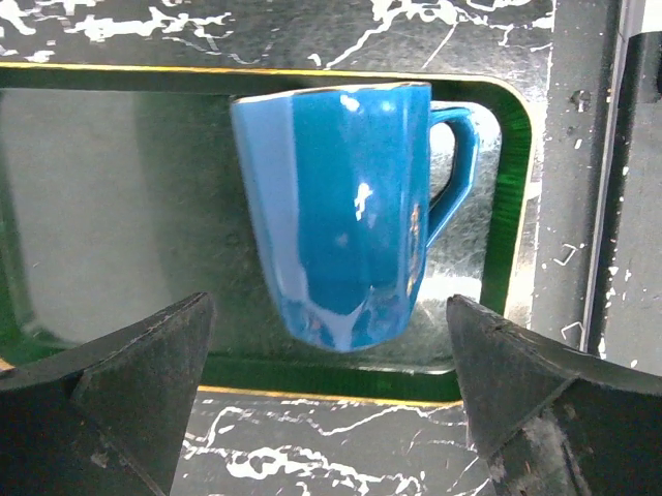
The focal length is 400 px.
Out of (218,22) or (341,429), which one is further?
(341,429)

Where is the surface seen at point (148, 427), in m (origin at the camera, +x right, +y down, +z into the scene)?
(-0.046, 0.044, 0.100)

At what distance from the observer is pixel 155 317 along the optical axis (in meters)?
0.115

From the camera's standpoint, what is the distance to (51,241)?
0.248 meters

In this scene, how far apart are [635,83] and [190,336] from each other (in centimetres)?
24.8

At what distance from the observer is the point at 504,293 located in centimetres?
22.1

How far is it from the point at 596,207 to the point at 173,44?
25.8 centimetres

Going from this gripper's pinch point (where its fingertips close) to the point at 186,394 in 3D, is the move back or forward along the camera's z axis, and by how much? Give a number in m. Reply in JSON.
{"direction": "back", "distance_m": 0.025}

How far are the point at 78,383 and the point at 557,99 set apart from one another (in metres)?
0.256

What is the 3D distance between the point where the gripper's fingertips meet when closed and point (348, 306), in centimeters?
2.0

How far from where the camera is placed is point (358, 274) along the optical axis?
0.525 feet

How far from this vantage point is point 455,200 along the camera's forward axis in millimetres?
215

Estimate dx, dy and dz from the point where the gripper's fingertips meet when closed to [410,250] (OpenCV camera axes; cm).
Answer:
(3.4, -2.0, 1.5)

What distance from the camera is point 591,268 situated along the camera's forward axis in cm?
24.5

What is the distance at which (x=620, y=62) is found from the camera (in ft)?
0.703

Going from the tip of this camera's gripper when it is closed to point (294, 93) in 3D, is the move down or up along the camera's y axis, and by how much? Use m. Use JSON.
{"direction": "up", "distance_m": 0.075}

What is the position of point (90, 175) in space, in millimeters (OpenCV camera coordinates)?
(-142, -45, 235)

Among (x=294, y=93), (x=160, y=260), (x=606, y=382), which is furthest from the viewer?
(x=160, y=260)

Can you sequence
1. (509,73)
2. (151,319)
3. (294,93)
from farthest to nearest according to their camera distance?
(509,73) → (294,93) → (151,319)

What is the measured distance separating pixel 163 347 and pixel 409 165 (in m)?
0.104

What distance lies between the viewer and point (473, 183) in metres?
0.216

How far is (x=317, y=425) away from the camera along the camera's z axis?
0.903 feet

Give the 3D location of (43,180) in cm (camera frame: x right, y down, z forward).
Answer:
(-17.2, -4.3, 23.8)

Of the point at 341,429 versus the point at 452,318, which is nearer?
the point at 452,318

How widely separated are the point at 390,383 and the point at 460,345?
128mm

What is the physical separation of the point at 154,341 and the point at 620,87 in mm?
257

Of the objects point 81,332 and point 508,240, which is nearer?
point 508,240
